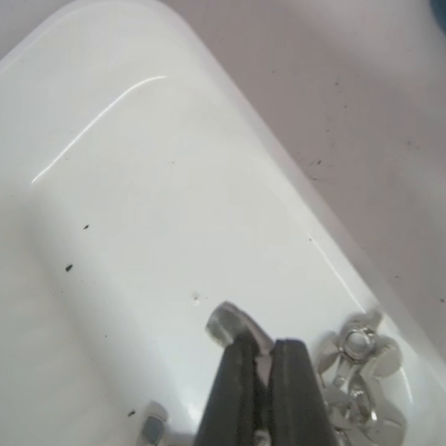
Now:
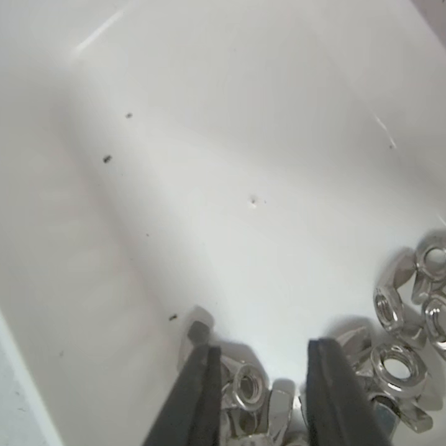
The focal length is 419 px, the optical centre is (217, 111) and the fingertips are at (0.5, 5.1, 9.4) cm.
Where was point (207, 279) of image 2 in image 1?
[161, 375]
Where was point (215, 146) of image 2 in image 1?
[161, 249]
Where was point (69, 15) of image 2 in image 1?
[30, 145]
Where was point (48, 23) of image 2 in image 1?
[10, 157]
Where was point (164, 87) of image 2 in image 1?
[114, 199]
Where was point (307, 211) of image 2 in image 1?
[242, 304]
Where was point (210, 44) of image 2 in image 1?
[151, 159]
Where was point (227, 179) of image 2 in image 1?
[172, 279]
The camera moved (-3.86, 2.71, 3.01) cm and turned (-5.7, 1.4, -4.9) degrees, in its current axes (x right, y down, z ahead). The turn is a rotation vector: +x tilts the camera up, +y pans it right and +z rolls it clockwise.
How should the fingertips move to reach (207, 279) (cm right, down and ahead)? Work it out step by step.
Match in image 1: (161, 375)
Lens distortion: small
With the camera's turn undone = (161, 375) rotated by (5.7, -1.4, 4.9) degrees = (134, 315)
Disparity in x = 134 − 207 = -73 px
Pixels from centre = 134 − 217 = -83 px
Depth = (focal length × move right − pixels from centre × move ahead) ÷ disparity = (419 × (-3.86) − (-83) × 3.01) ÷ (-73) = (-1617.34 − (-249.83)) ÷ (-73) = -1367.51 ÷ (-73) = 18.7 cm
Right of the camera ≈ -0.4 cm
Down from the camera ≈ 7.1 cm
Offset = (right, down, depth) − fingertips = (-0.4, 7.1, 18.7) − (0.5, 5.1, 9.4) = (-0.9, 2.0, 9.3) cm
Would closing now pinch that exact spot? no
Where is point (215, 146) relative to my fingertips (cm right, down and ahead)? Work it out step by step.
Match in image 1: (161, 249)
Lens distortion: small
With the camera's turn undone = (161, 249) rotated by (5.7, -1.4, 4.9) degrees = (143, 199)
Disparity in x = 143 − 215 = -72 px
Pixels from centre = 143 − 217 = -74 px
Depth = (focal length × move right − pixels from centre × move ahead) ÷ disparity = (419 × (-3.86) − (-74) × 3.01) ÷ (-72) = (-1617.34 − (-222.74)) ÷ (-72) = -1394.6 ÷ (-72) = 19.4 cm
Right of the camera = (x − centre x) × depth ÷ focal length = (215 − 217) × 19.4 ÷ 419 = -0.1 cm
Down from the camera = (y − centre y) × depth ÷ focal length = (146 − 111) × 19.4 ÷ 419 = 1.6 cm
Offset = (right, down, depth) − fingertips = (-0.1, 1.6, 19.4) − (0.5, 5.1, 9.4) = (-0.6, -3.5, 10.0) cm
Would closing now pinch that exact spot? no
